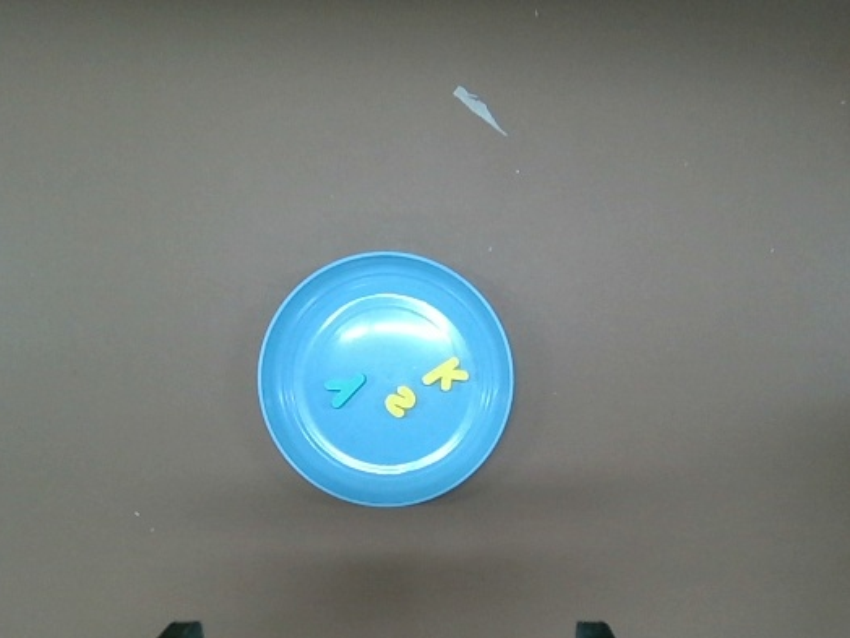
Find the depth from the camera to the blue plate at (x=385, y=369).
50.2 cm
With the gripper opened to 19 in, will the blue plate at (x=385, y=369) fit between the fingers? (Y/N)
Y
